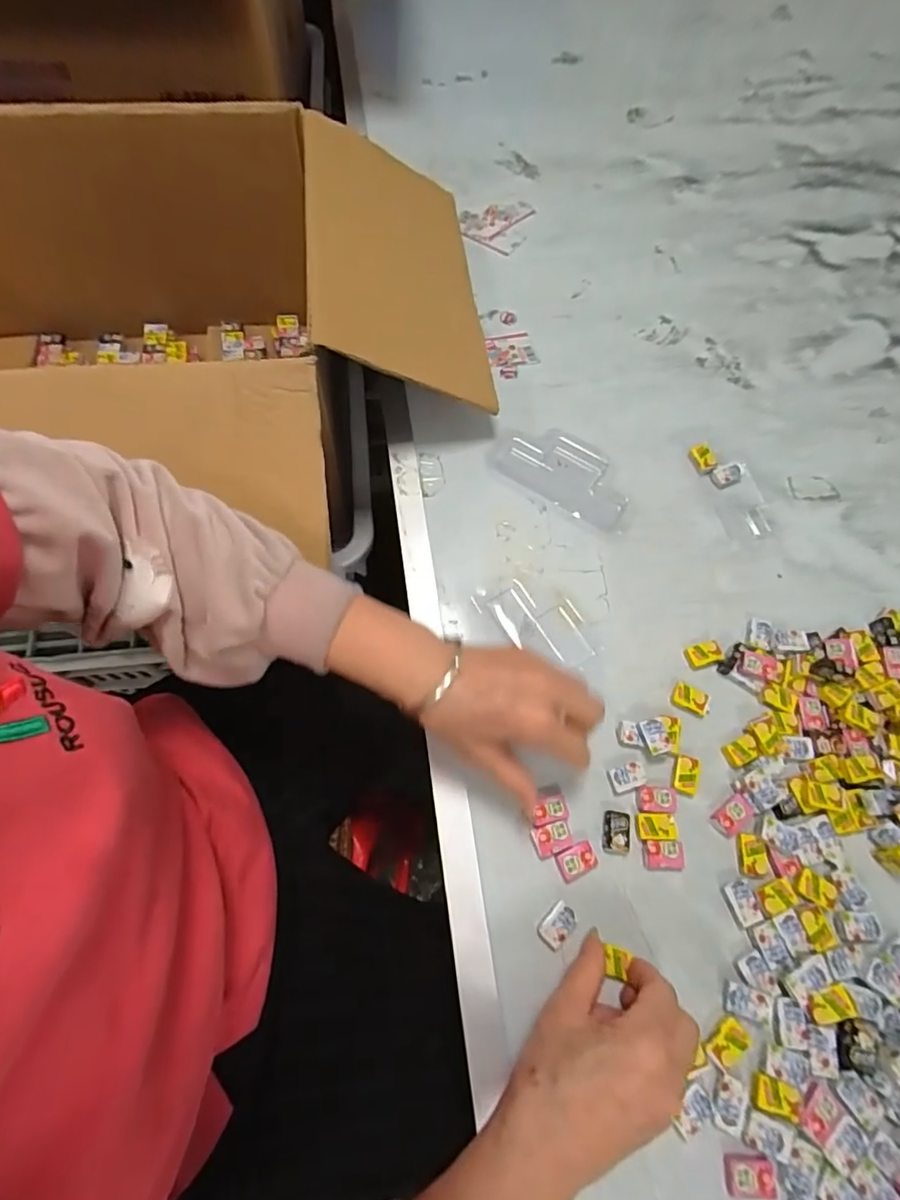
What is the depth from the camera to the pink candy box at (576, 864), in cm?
37.4
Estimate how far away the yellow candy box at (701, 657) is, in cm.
43.4
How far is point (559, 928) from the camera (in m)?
0.353
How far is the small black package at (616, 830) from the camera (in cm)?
38.2
